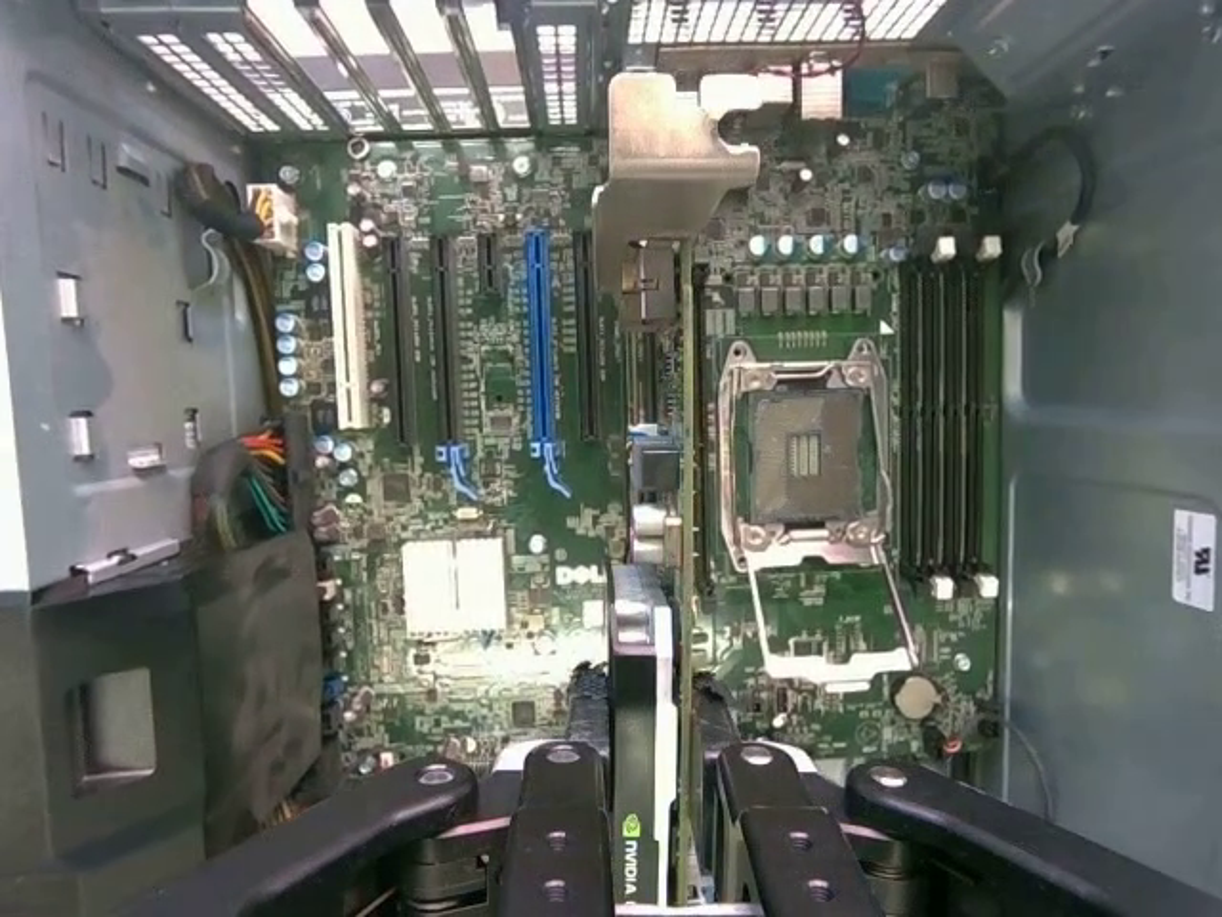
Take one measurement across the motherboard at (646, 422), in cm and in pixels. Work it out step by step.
Actual size ≈ 30.7 cm
Edges: (316, 432), (995, 412)
Apparent size = √((995 - 316)² + (432 - 412)²) = 679 px
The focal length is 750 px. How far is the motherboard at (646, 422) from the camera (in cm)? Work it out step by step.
Distance = focal length × actual size / apparent size = 750 × 30.7 / 679 = 33.9 cm
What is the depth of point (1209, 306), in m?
0.22
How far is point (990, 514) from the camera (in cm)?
34.6
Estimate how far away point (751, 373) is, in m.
0.34
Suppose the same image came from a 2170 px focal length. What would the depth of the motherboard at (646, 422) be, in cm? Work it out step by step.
Distance = focal length × actual size / apparent size = 2170 × 30.7 / 679 = 98.1 cm
